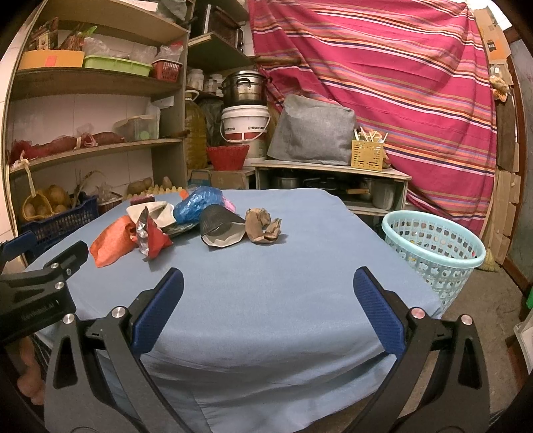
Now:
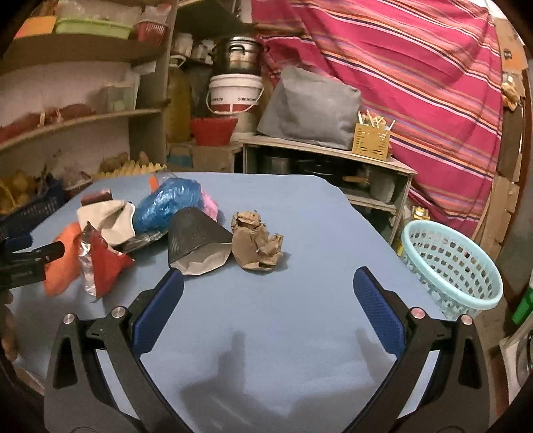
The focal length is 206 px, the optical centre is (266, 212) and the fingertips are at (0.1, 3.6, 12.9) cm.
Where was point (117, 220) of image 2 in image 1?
[160, 214]
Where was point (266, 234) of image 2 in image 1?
[268, 216]
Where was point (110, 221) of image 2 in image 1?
[155, 214]
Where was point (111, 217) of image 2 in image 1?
[156, 212]
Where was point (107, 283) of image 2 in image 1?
[154, 252]
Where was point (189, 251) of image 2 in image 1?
[216, 227]
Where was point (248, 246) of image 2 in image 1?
[256, 223]
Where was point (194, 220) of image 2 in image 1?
[219, 211]
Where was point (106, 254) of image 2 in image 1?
[155, 231]
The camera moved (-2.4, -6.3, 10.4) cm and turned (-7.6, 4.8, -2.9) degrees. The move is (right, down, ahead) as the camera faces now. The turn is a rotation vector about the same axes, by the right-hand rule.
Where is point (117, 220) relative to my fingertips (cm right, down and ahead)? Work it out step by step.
Same point in image 1: (160, 214)
Lens distortion: too large to triangulate
Estimated depth ≈ 22.2 cm
Right of the camera ≈ -19.9 cm
Down from the camera ≈ 1.1 cm
From the fingertips = (right, down, depth) - fingertips = (-19.9, 1.1, 22.2) - (0.1, 3.6, 12.9) = (-20.0, -2.5, 9.3) cm
Between the fingers? no
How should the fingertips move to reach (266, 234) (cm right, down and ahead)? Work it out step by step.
Same point in image 1: (268, 216)
Lens distortion: small
Without the rotation = (268, 216) rotated by (7.6, -4.8, 2.9) degrees = (251, 188)
Disparity in y = 188 - 234 = -46 px
Pixels from centre = 188 - 212 = -24 px
Depth = (focal length · move down - pixels from centre · move ahead) / disparity = (206 · (-6.3) - (-24) · 10.4) / (-46) = (-1297.8 - (-249.6)) / (-46) = -1048.2 / (-46) = 22.8 cm
Right of the camera = (x - centre x) · depth / focal length = (266 - 266) · 22.8 / 206 = 0.0 cm
Down from the camera = (y - centre y) · depth / focal length = (234 - 212) · 22.8 / 206 = 2.4 cm
From the fingertips = (right, down, depth) - fingertips = (0.0, 2.4, 22.8) - (0.1, 3.6, 12.9) = (-0.1, -1.2, 9.9) cm
Between the fingers? no
